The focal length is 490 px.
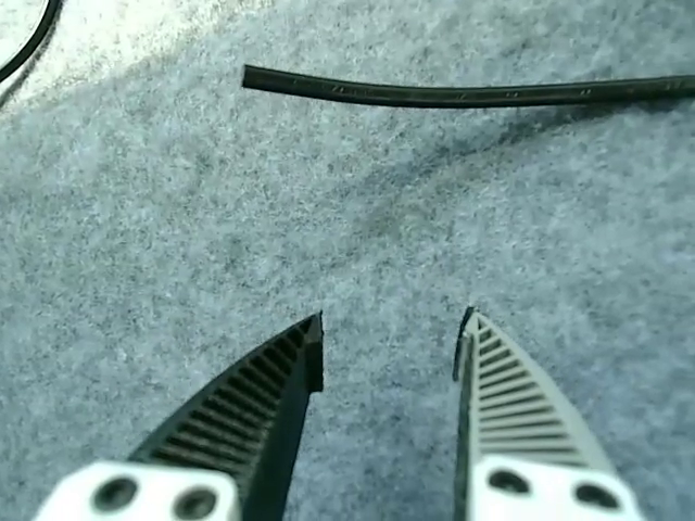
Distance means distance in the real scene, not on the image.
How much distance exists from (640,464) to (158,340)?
14.3 cm

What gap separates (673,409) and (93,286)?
7.05 inches

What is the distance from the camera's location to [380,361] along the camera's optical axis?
0.14 m

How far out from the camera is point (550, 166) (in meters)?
0.13

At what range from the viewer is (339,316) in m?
0.14

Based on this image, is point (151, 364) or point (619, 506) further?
point (151, 364)

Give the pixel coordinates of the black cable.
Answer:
(467, 97)

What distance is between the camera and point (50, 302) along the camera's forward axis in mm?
179

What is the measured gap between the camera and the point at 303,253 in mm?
150

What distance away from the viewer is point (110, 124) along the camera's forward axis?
178mm

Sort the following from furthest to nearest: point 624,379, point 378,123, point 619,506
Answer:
point 378,123
point 624,379
point 619,506

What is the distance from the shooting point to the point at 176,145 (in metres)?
0.17

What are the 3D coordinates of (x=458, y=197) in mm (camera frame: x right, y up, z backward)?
(32, 18, -138)

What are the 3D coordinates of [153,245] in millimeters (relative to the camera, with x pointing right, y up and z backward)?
(-66, 5, -168)

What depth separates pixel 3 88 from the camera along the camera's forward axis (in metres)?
0.20

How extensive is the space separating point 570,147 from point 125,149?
5.70 inches

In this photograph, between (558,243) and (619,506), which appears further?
(558,243)

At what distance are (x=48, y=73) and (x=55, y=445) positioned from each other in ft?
0.46
